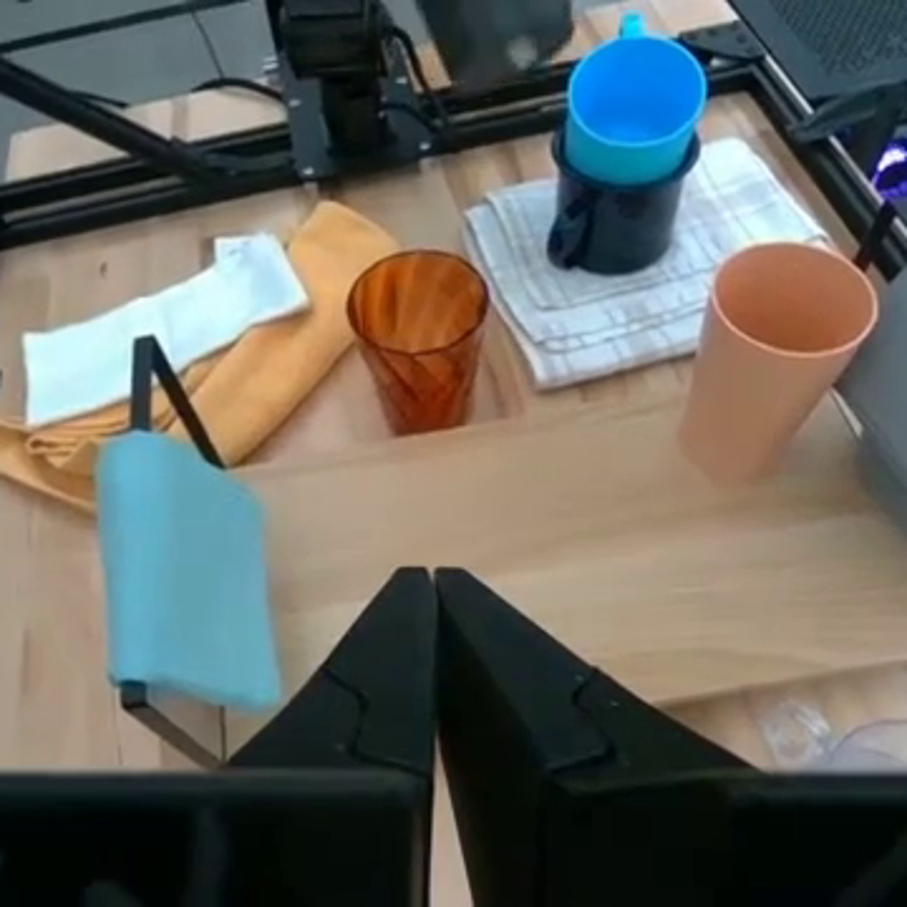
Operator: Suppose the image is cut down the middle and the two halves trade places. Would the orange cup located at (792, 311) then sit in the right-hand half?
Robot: no
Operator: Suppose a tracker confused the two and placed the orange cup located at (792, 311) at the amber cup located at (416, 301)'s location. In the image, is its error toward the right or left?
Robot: left
